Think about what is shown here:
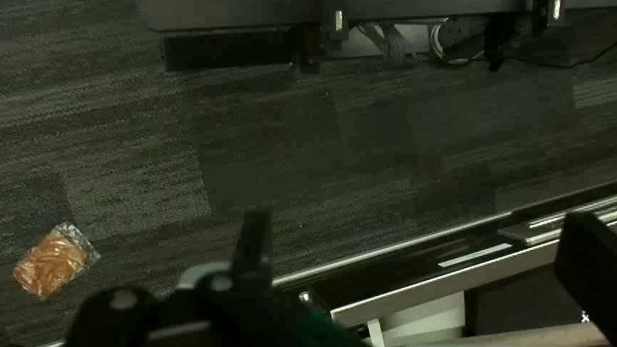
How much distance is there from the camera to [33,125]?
50.26 inches

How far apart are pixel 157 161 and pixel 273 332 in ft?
4.234

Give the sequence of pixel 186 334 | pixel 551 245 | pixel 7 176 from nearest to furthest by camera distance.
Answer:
1. pixel 186 334
2. pixel 551 245
3. pixel 7 176

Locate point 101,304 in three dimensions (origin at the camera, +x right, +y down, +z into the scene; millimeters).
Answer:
(-40, 26, 103)

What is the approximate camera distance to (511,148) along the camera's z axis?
1.488m

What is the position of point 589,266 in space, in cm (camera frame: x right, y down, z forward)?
(7.7, 2.5, 14.1)

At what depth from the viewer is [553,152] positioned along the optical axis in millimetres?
1509

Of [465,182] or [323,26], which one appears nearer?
[323,26]

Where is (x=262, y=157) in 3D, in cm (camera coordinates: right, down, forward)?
(-11.8, -4.0, 137.0)

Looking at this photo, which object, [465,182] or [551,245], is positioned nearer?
[551,245]

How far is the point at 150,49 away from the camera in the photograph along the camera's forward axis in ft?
4.339

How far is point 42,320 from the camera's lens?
1.271m

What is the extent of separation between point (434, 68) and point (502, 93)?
21.4 cm

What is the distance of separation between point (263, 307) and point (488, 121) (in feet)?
4.856

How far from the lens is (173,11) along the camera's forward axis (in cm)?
50.6

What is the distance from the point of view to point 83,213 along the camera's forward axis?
129.3 cm

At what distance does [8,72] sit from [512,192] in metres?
1.331

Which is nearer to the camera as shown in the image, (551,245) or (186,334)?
(186,334)

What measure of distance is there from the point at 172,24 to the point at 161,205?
34.61 inches

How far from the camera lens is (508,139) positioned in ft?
4.878

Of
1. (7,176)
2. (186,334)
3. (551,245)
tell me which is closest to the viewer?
(186,334)

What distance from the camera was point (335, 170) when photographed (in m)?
1.402

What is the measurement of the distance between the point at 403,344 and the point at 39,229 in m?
1.083
